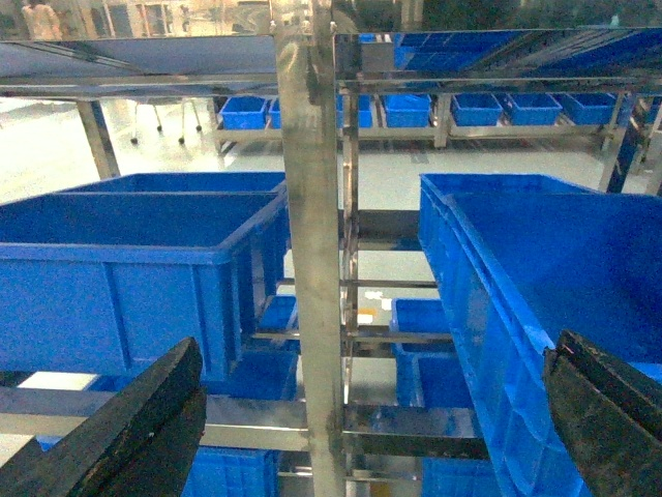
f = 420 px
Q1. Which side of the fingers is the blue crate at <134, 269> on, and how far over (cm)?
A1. 23 centimeters to the left, approximately.

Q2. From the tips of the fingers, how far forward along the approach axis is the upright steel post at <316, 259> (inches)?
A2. Looks like 8 inches.

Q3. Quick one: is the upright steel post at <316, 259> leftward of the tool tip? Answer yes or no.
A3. Yes.

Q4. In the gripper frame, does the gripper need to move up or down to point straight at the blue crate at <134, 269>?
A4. To aim directly at the blue crate at <134, 269>, the end effector must shift, in its own frame, down.

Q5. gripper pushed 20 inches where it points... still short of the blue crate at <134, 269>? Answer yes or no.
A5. No.

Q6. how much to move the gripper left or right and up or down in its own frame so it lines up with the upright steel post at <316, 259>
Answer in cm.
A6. It's 3 centimeters to the left and 10 centimeters down in the gripper's frame.

